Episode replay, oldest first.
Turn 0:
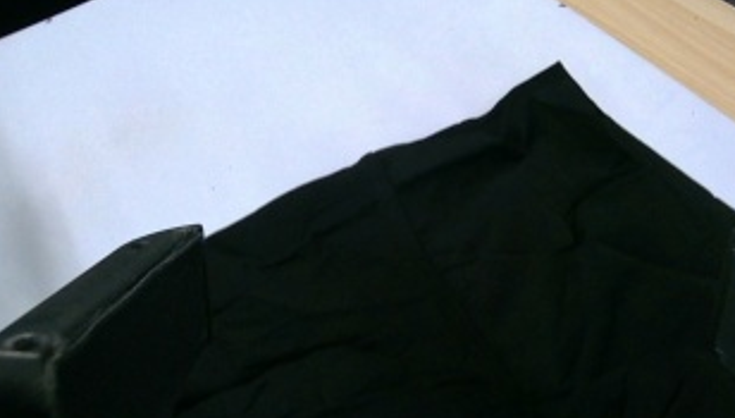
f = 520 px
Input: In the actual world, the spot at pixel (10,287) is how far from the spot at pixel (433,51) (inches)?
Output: 9.2 inches
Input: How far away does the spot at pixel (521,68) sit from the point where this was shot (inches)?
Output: 10.6 inches
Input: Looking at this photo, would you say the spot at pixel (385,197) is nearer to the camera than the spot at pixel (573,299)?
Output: No
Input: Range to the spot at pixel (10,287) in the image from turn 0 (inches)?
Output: 9.5 inches
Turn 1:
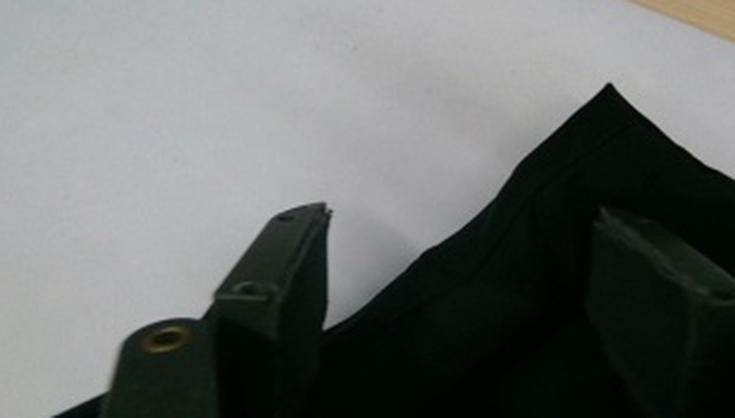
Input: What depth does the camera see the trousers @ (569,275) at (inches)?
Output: 3.5 inches
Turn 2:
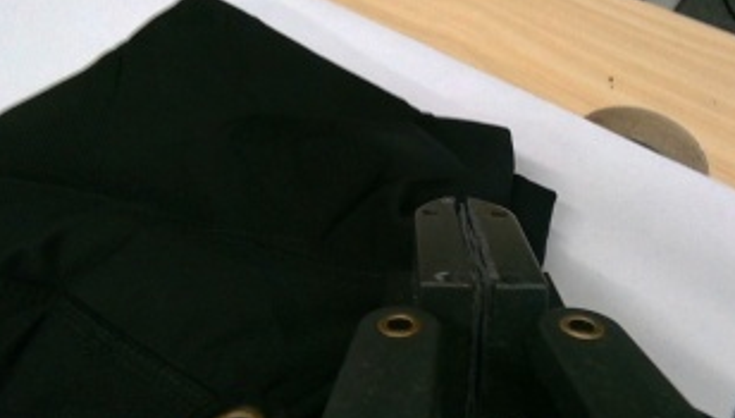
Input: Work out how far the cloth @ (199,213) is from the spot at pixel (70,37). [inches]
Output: 4.4 inches
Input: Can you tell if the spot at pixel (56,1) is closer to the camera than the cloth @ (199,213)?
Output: No
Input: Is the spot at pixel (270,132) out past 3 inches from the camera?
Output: Yes
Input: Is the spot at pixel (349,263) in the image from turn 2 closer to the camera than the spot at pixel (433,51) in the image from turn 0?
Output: Yes
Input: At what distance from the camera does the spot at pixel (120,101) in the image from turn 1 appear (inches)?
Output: 6.4 inches
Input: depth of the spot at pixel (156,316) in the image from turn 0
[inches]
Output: 2.8 inches
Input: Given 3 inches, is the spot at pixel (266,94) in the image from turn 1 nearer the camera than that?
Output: No
